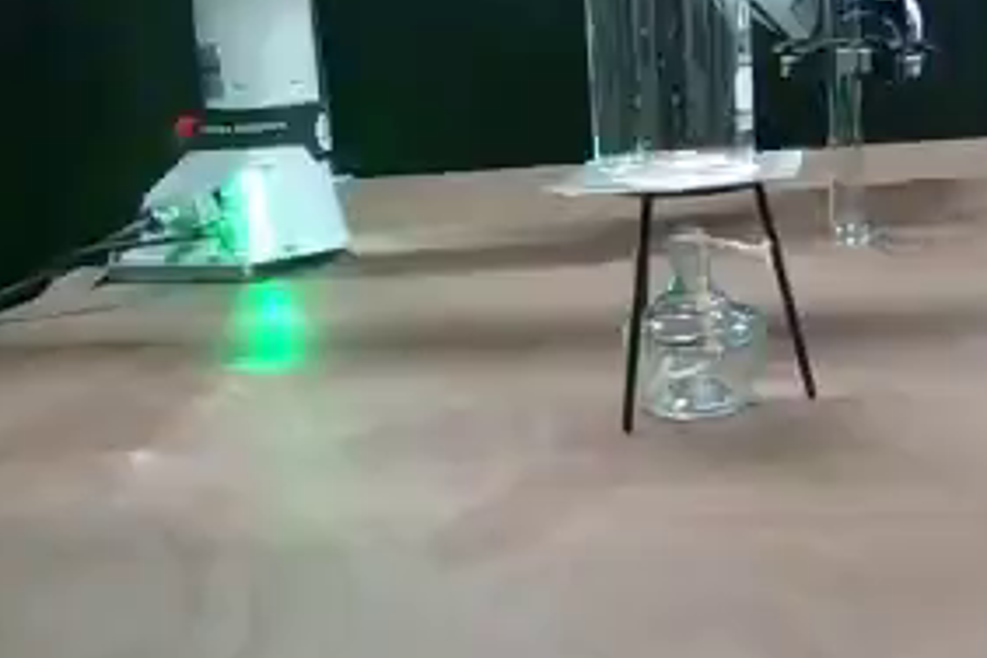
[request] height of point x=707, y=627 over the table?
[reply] It's 0.0 cm up.
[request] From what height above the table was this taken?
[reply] The camera is at 22.4 cm.
